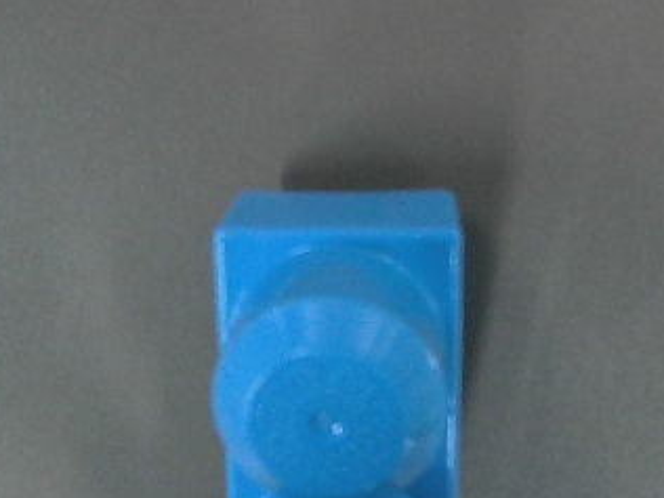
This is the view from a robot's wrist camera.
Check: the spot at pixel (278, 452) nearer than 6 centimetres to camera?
Nope
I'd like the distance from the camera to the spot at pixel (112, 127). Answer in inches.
6.1
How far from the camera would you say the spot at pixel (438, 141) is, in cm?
15.1
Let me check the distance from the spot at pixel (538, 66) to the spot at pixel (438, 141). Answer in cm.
1.9
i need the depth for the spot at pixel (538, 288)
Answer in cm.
15.8
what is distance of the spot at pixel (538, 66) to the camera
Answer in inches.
5.8
